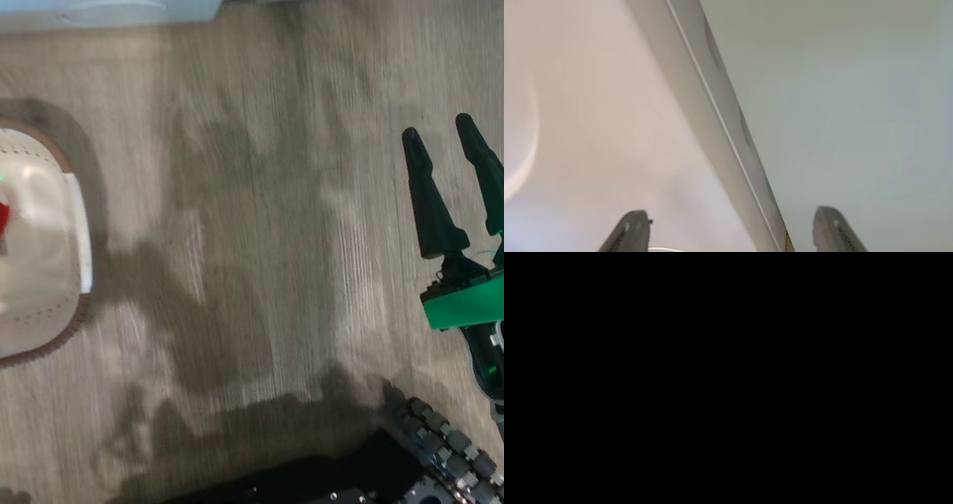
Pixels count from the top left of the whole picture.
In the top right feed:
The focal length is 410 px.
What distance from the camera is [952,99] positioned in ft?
0.820

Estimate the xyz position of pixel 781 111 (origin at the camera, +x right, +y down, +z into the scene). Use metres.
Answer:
(0.035, -0.010, 0.271)

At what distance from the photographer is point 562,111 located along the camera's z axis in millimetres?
288

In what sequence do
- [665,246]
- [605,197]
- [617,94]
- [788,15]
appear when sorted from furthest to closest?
1. [665,246]
2. [605,197]
3. [617,94]
4. [788,15]

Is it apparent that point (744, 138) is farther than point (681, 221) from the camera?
No

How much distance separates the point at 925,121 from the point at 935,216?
0.367 feet

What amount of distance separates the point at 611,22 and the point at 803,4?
0.106 metres

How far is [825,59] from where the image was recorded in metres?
0.240

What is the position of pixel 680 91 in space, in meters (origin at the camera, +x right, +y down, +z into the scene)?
(-0.032, -0.023, 0.270)

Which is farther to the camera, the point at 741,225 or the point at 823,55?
the point at 741,225

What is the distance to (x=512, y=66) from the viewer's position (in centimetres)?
28.3

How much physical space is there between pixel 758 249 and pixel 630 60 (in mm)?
241

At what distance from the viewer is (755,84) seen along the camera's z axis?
259mm

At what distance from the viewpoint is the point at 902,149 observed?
28.4 centimetres

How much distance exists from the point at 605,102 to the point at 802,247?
0.232 metres

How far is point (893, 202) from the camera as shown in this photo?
0.326m

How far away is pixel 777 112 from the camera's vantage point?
0.273 meters
